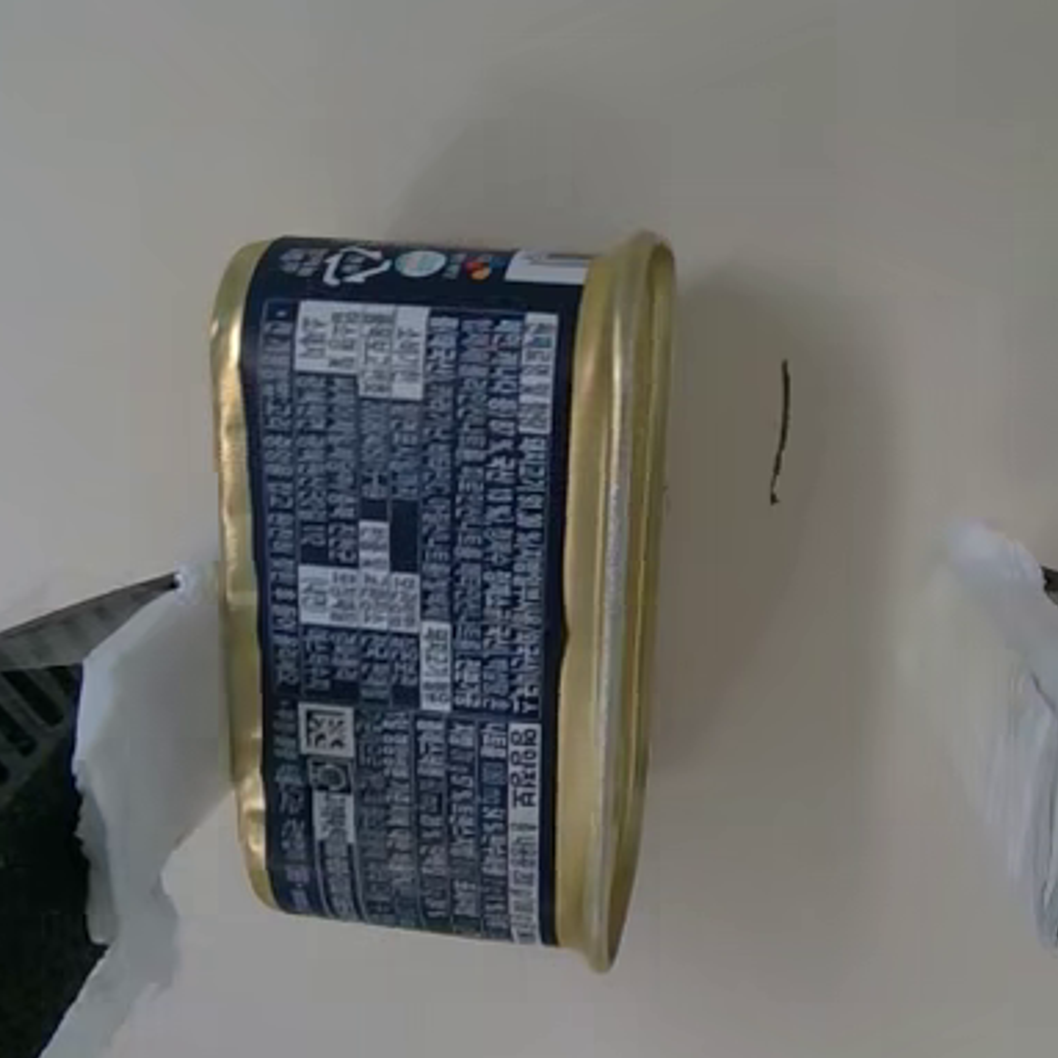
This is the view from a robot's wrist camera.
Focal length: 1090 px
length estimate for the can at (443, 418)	3.4 inches
